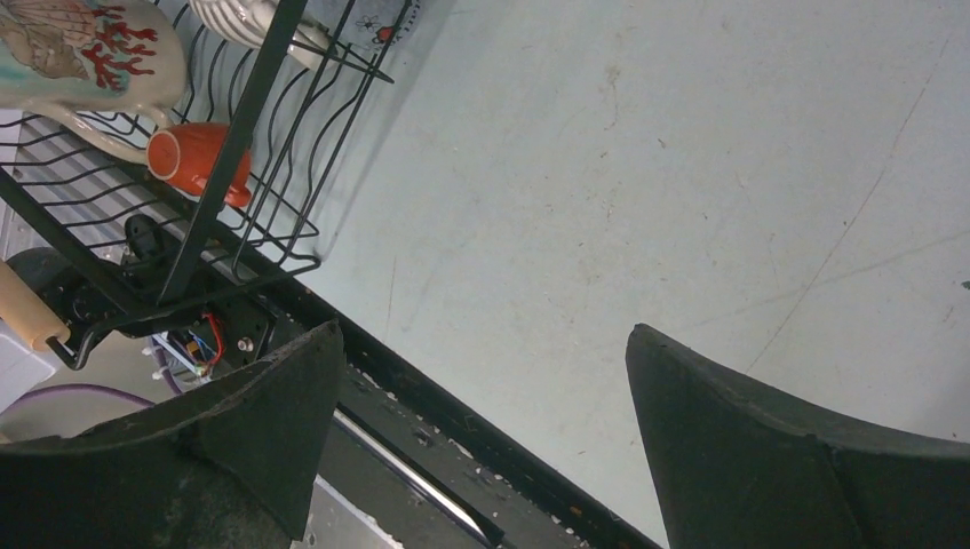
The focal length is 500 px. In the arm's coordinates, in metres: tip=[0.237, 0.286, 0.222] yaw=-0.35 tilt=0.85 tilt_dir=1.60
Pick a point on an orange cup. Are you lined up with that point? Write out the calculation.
Orange cup: at (183, 145)
Going straight down, the gripper lands at: (602, 265)
Gap right in the picture ≈ -0.305 m
Gap up in the picture ≈ 0.087 m
Picture right, in the arm's axes = (cos(yaw), sin(yaw)) = (cos(-0.35), sin(-0.35)) = (0.939, -0.343)
Picture up, in the arm's axes = (-sin(yaw), cos(yaw)) = (0.343, 0.939)
Move = gap right · picture right + gap up · picture up = -0.305 · (0.939, -0.343) + 0.087 · (0.343, 0.939) = (-0.257, 0.186) m
Goal = tip + move = (0.237, 0.286) + (-0.257, 0.186) = (-0.020, 0.472) m
Length of the move = √((-0.257)² + 0.186²) = 0.317 m
Lined up (within 0.02 m)? 0.317 ≥ 0.02, so no
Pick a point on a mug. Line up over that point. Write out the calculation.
Mug: at (92, 57)
Going straight down, the gripper lands at: (602, 265)
Gap right in the picture ≈ -0.369 m
Gap up in the picture ≈ 0.153 m
Picture right, in the arm's axes = (cos(yaw), sin(yaw)) = (cos(-0.35), sin(-0.35)) = (0.939, -0.343)
Picture up, in the arm's axes = (-sin(yaw), cos(yaw)) = (0.343, 0.939)
Move = gap right · picture right + gap up · picture up = -0.369 · (0.939, -0.343) + 0.153 · (0.343, 0.939) = (-0.294, 0.270) m
Goal = tip + move = (0.237, 0.286) + (-0.294, 0.270) = (-0.057, 0.556) m
Length of the move = √((-0.294)² + 0.270²) = 0.399 m
Lined up before moving (within 0.02 m)? 0.399 ≥ 0.02, so no
